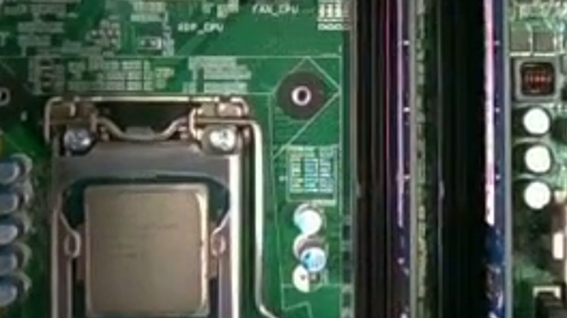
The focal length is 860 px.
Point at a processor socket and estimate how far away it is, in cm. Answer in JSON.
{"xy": [144, 267], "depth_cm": 20.5}
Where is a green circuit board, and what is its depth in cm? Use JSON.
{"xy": [228, 5], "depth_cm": 21.5}
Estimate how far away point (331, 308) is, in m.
0.21
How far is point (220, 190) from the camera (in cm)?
20.8
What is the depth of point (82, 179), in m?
0.21
